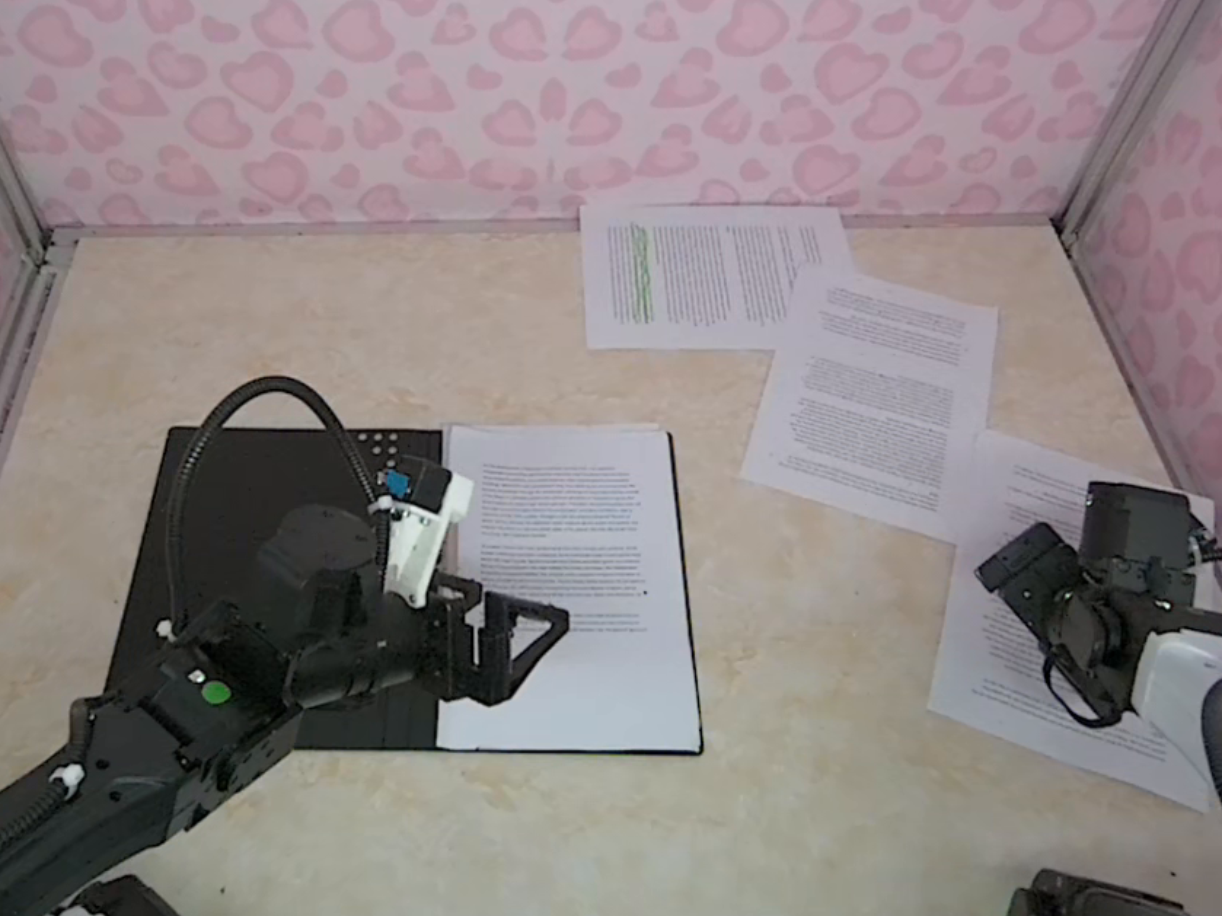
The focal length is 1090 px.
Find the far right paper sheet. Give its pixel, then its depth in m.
(865, 366), 1.110 m
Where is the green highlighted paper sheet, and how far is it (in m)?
(654, 278), 1.190 m
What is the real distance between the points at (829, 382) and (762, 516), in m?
0.18
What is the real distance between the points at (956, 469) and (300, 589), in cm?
69.7
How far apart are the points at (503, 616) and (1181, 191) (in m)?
0.86
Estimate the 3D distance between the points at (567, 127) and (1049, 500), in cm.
59.7
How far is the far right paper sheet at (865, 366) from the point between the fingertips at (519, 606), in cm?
51.5
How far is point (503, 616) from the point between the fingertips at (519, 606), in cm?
10.1
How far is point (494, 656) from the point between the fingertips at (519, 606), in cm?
10.5
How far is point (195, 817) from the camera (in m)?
0.58
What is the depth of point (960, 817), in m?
0.84
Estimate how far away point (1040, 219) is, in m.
1.27
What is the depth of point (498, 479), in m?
1.02
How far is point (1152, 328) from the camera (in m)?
1.15
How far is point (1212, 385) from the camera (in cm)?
105.7
